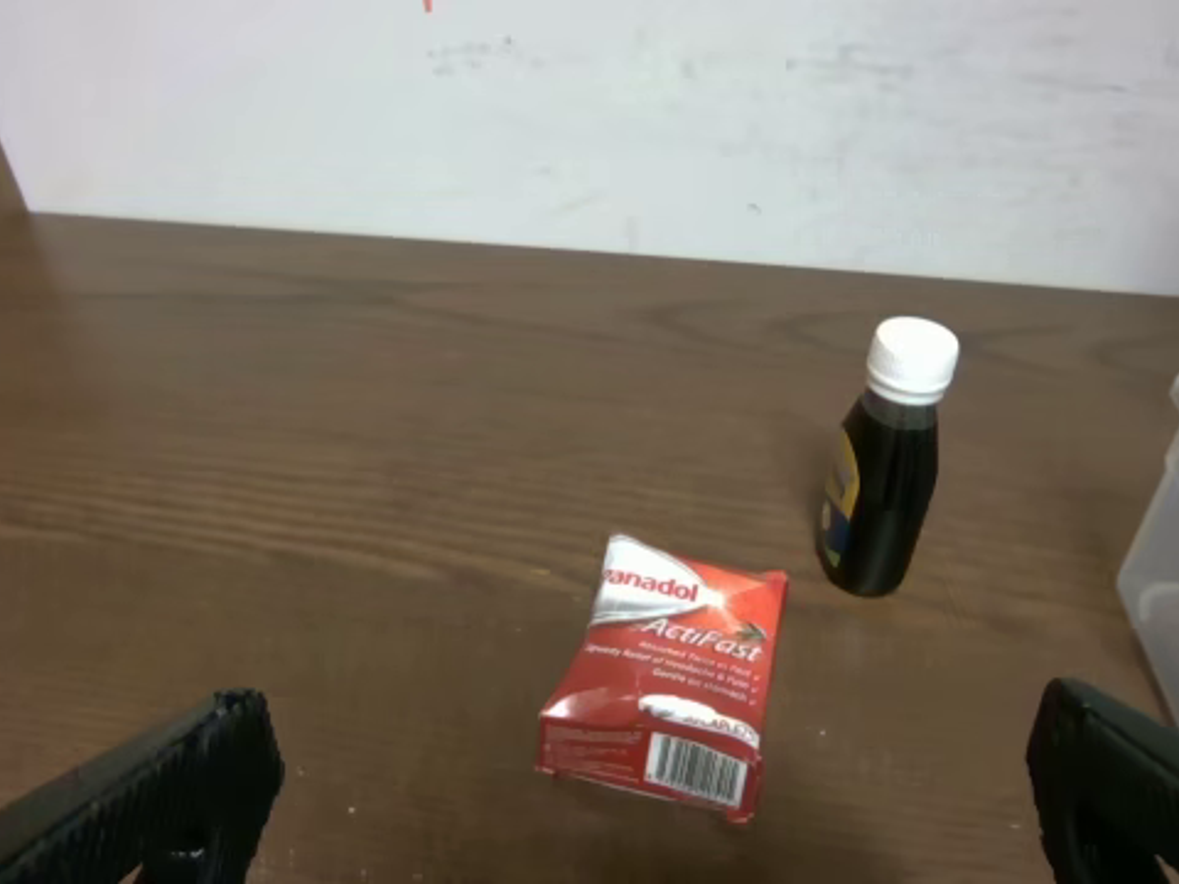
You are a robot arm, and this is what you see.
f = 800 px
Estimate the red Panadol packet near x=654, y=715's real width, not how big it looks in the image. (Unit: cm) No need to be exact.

6 centimeters

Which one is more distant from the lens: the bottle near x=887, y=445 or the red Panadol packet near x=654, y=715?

the bottle

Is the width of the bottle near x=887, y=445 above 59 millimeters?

nope

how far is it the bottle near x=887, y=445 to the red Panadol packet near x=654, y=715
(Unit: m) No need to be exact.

0.13 meters

